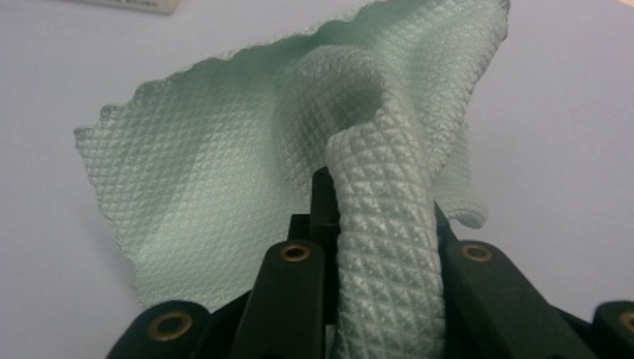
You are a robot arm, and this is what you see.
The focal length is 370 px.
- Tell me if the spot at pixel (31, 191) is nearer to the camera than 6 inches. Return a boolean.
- false
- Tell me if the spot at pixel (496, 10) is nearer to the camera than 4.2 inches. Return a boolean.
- false
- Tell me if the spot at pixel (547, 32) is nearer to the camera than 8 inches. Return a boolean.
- false
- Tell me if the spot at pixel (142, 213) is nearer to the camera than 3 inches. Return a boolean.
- false
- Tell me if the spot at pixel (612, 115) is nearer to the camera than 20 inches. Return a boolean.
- true
